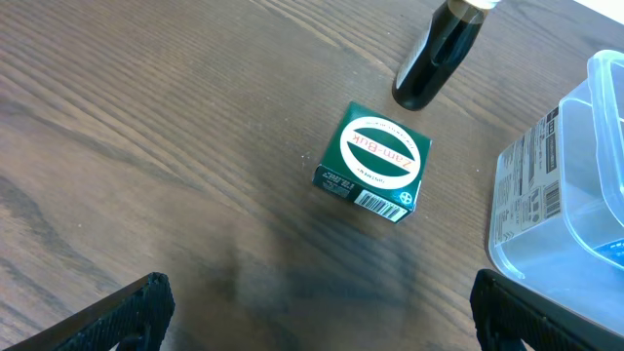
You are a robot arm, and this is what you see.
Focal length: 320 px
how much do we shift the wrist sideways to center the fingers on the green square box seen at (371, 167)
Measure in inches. right by 1.5 in
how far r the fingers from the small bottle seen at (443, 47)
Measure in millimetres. about 194 mm
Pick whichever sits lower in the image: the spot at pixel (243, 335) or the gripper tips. the spot at pixel (243, 335)
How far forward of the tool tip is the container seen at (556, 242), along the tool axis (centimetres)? about 6.0 cm
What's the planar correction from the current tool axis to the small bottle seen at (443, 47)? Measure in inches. right by 3.5 in / up by 2.2 in
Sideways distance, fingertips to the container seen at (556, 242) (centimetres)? right by 12.6 cm
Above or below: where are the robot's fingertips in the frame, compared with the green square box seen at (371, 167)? below
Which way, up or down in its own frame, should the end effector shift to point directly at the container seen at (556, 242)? down
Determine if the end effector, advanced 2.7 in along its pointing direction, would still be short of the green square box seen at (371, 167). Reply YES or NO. YES
